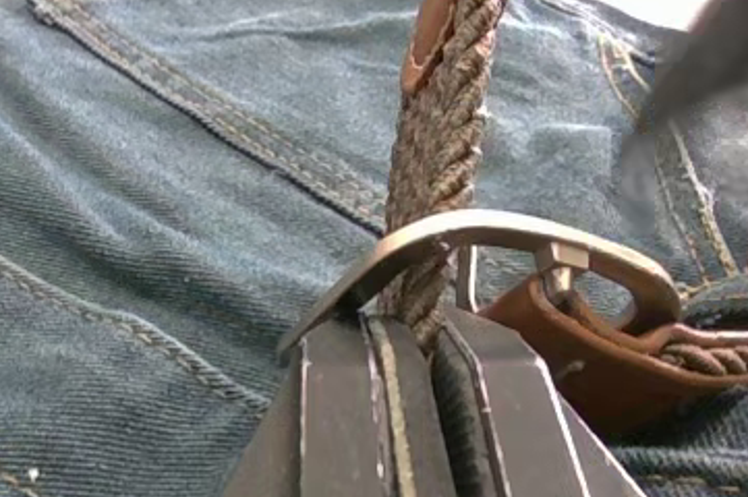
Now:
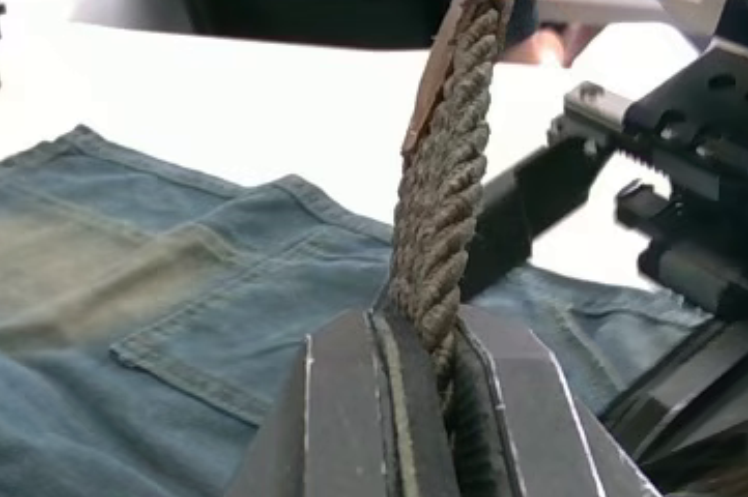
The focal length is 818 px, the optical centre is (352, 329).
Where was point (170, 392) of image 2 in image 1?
[90, 56]
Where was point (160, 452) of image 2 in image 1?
[51, 118]
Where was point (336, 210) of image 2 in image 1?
out of view
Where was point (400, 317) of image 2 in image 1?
on the gripper
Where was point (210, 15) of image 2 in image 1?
out of view
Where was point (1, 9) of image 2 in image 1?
out of view
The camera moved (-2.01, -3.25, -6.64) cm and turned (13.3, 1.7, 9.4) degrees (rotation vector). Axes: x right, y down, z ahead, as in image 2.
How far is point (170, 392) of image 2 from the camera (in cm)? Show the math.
Match in image 1: (90, 56)
Lens distortion: small
Without the rotation = (90, 56) rotated by (-13.3, -1.7, -9.4) degrees = (50, 299)
Parallax in x = 50 − 170 = -120 px
Pixels from centre = 50 − 352 = -302 px
Depth = (focal length × move right − pixels from centre × move ahead) / parallax = (818 × (-2.01) − (-302) × (-6.64)) / (-120) = (-1644.18 − 2005.28) / (-120) = -3649.46 / (-120) = 30.4 cm
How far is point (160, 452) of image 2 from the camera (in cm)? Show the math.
Match in image 1: (51, 118)
Lens distortion: small
Without the rotation = (51, 118) rotated by (-13.3, -1.7, -9.4) degrees = (16, 363)
Parallax in x = 16 − 160 = -144 px
Pixels from centre = 16 − 352 = -336 px
Depth = (focal length × move right − pixels from centre × move ahead) / parallax = (818 × (-2.01) − (-336) × (-6.64)) / (-144) = (-1644.18 − 2231.04) / (-144) = -3875.22 / (-144) = 26.9 cm
